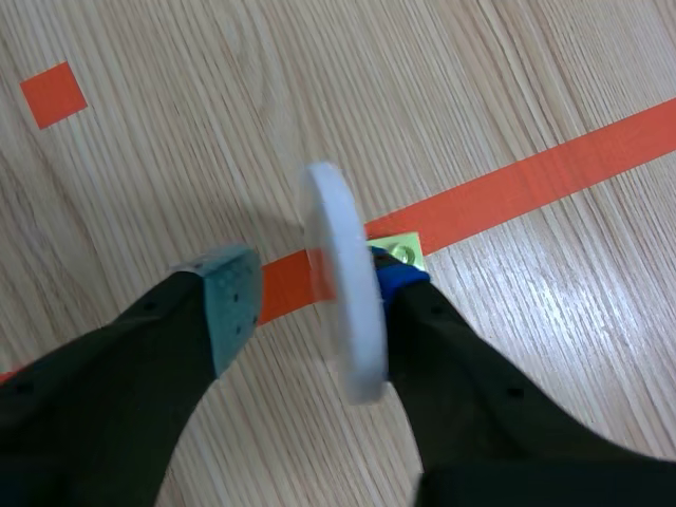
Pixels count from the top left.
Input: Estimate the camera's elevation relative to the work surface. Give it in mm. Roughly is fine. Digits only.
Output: 159
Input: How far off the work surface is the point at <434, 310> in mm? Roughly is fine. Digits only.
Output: 67
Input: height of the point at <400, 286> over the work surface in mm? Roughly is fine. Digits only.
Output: 58
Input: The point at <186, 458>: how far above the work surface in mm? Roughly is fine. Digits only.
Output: 0
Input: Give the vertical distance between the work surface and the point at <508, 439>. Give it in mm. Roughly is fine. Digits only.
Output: 101
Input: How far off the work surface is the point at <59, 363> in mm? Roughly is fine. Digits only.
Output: 90
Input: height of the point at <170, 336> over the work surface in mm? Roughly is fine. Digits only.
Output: 69
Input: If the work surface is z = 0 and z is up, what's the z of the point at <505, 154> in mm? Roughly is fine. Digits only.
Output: 0
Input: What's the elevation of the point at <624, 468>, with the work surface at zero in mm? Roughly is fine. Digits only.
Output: 116
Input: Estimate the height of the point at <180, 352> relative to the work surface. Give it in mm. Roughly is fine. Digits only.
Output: 64
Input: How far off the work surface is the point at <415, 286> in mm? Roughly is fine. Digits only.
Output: 59
